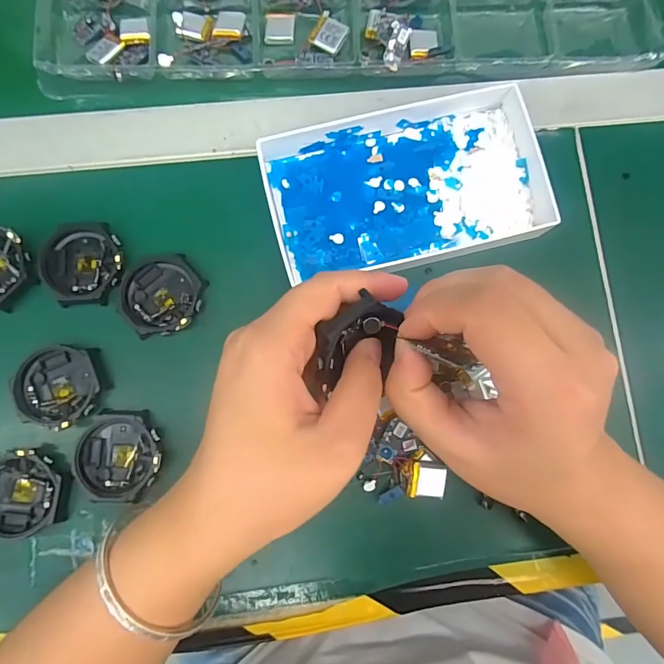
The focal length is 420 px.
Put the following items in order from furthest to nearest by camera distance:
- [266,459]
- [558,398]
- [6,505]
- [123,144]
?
[123,144] → [6,505] → [266,459] → [558,398]

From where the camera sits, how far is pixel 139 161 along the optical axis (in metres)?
0.287

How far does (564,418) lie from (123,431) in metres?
0.243

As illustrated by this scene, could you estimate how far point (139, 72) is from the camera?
0.293 metres

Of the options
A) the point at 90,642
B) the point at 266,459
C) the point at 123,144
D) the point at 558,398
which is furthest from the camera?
the point at 123,144

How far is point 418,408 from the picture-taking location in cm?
17.4

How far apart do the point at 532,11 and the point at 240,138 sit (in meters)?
0.239

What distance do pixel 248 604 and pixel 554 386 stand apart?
0.295m

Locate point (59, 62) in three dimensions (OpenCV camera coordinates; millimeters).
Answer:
(-185, -182, 288)

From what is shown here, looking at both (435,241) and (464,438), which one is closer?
(464,438)

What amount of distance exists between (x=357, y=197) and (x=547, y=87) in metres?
0.163

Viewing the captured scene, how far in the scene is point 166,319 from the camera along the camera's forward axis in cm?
26.9

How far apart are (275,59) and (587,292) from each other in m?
0.275

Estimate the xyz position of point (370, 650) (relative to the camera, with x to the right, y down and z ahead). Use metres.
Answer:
(0.028, 0.236, 0.315)

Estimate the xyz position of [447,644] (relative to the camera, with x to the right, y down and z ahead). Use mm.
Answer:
(82, 223, 303)

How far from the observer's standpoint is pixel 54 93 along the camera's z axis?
29.9cm

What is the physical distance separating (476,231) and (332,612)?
10.00 inches

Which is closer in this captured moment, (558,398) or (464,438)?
(558,398)

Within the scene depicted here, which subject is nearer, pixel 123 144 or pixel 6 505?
pixel 6 505

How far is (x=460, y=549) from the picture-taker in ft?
1.060

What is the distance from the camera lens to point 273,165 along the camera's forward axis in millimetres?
288

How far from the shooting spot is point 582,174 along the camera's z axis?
300 millimetres

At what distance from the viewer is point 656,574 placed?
0.190 metres
